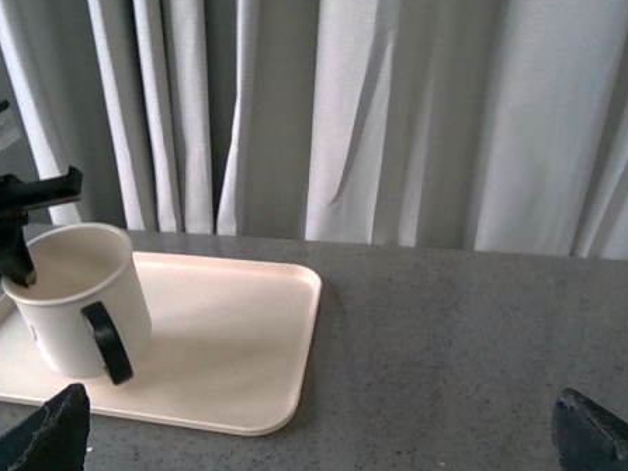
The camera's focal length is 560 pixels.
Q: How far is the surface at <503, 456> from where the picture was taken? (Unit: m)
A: It's 0.385 m away.
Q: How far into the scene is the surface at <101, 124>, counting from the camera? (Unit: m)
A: Its depth is about 0.638 m.
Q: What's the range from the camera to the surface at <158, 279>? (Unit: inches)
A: That's 22.8 in.
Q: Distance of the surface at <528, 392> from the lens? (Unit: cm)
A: The surface at <528, 392> sits about 44.1 cm away.
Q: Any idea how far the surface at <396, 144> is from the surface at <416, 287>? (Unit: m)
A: Approximately 0.146 m.
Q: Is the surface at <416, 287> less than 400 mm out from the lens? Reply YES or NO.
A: NO
